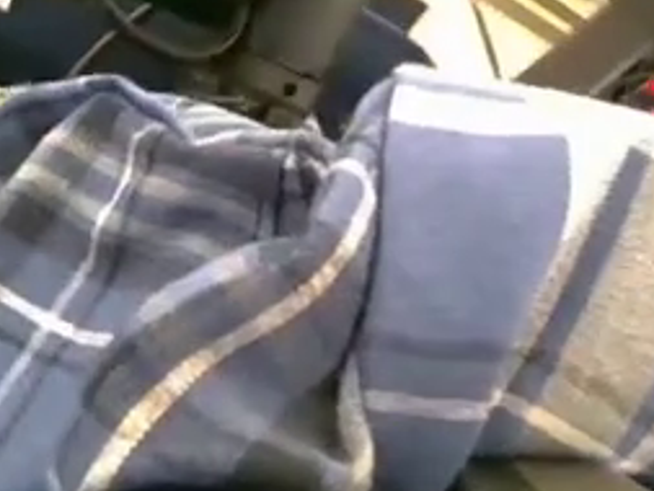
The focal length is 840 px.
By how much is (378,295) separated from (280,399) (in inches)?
0.44

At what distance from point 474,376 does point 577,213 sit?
0.58 inches

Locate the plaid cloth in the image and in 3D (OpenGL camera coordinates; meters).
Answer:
[368, 388], at (0.003, -0.011, -0.066)

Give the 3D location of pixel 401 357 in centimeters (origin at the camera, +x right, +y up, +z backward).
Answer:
(0.6, -0.8, -6.5)

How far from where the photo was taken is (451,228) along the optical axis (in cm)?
6.5

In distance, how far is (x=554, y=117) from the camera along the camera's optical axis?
6.7 centimetres

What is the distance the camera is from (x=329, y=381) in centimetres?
6.8

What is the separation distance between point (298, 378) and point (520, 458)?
0.019 meters

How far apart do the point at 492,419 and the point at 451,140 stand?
22mm

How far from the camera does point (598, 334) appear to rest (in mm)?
67

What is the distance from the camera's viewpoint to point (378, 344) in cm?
6.5

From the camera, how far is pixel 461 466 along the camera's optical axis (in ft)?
0.223

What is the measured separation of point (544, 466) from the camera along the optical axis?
2.71 inches

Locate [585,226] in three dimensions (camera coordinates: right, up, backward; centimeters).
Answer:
(2.0, 0.2, -6.6)

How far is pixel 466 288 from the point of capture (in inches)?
2.55
